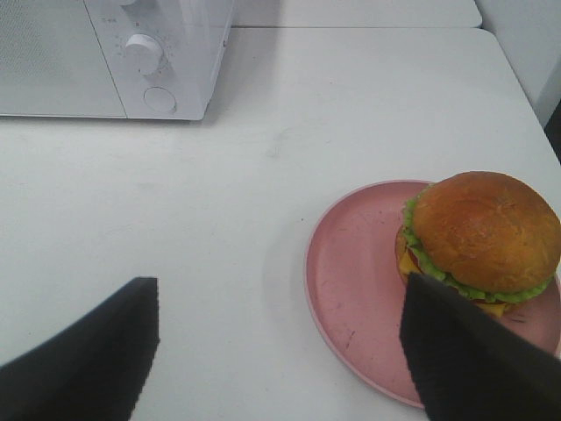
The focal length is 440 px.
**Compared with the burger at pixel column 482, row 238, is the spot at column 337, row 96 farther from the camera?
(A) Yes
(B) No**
A

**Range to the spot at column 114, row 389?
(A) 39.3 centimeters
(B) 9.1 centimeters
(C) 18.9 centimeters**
B

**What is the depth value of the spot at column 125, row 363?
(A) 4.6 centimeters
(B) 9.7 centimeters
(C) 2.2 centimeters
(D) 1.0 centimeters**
B

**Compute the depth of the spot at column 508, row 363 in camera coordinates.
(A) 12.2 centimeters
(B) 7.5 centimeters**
B

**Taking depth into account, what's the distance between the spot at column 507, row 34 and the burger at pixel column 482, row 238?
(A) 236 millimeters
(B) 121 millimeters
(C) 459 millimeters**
C

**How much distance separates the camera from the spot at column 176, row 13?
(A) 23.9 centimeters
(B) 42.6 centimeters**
B

